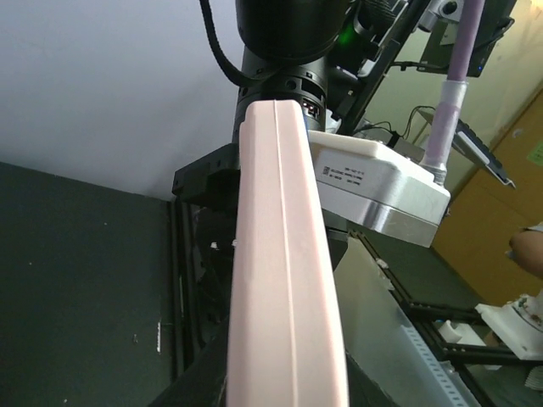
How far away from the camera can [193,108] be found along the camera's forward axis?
26.69 inches

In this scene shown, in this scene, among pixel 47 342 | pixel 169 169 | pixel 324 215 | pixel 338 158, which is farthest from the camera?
pixel 169 169

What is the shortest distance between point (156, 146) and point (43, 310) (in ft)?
1.308

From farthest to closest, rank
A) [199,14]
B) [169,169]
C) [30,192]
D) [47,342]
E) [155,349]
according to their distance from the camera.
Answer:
[169,169] > [199,14] > [30,192] > [155,349] > [47,342]

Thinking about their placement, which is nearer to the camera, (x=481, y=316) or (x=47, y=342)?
(x=47, y=342)

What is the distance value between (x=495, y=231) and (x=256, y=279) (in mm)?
3754

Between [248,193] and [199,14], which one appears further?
[199,14]

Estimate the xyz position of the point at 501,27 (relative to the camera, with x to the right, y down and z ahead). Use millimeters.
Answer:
(356, -277, 512)

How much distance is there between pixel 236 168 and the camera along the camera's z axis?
0.477 ft

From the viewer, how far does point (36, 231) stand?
0.479 meters

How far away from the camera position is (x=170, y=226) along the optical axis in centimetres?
63.4

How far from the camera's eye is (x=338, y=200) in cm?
12.1

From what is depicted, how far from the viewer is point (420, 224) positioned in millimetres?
120

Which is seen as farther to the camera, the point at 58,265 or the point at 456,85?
the point at 58,265

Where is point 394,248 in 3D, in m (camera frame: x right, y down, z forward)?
(1.157, 0.404, 3.177)

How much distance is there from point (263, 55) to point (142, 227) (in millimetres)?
492

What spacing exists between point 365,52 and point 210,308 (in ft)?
1.317

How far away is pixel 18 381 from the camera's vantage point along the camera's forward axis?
32.2 cm

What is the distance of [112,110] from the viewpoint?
0.637 metres

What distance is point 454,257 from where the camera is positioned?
3454 mm

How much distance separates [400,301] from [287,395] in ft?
2.659

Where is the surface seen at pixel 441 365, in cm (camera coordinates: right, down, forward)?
(33.1, 31.4, 64.7)

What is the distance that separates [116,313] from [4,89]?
0.452 meters
